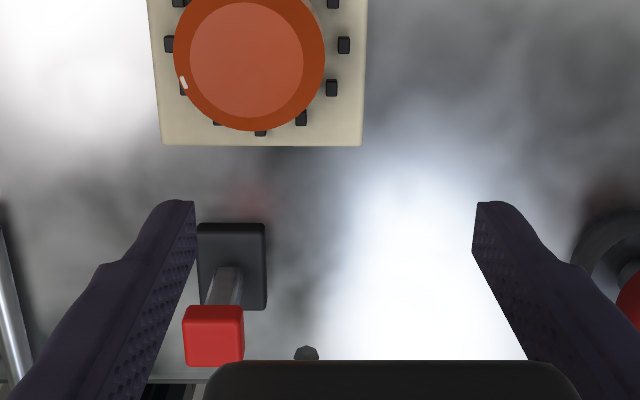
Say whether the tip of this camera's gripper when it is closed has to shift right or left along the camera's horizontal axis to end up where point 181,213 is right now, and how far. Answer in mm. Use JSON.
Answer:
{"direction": "left", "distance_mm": 42}

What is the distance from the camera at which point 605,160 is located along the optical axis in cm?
32.5

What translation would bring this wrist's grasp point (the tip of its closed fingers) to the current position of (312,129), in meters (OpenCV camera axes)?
(-0.009, -0.046, 0.139)

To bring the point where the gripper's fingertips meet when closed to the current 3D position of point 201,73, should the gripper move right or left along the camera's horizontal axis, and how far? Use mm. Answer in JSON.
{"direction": "left", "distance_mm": 55}

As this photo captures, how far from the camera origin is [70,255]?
1.133 ft

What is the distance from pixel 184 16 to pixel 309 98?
6.3 centimetres

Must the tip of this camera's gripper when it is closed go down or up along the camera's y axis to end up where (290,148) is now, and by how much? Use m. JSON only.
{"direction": "up", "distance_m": 0.037}

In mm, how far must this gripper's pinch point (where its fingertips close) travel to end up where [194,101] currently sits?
117

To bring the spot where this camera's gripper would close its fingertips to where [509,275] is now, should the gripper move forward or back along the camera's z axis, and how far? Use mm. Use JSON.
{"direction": "back", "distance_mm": 33}

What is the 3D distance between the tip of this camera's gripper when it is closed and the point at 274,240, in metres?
0.18

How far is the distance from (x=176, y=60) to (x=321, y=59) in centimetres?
6.3

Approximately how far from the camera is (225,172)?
32.5 centimetres

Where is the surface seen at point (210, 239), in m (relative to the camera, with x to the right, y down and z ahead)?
(-0.062, 0.022, 0.325)

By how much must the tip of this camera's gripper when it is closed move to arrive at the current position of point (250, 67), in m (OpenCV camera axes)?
(-0.034, -0.063, 0.072)

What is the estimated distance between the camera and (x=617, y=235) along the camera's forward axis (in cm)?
32.6

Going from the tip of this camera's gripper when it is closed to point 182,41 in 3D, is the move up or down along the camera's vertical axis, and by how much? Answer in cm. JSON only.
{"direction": "up", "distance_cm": 7.4}

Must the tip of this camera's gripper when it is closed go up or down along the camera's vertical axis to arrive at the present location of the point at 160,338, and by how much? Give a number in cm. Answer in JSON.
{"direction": "down", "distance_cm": 2.3}

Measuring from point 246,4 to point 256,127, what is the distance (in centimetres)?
5.4

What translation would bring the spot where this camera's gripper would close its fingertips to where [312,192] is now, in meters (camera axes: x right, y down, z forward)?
(-0.009, -0.012, 0.162)

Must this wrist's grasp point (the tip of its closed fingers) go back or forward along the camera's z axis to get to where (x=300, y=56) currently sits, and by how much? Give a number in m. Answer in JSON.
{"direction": "forward", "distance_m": 0.071}
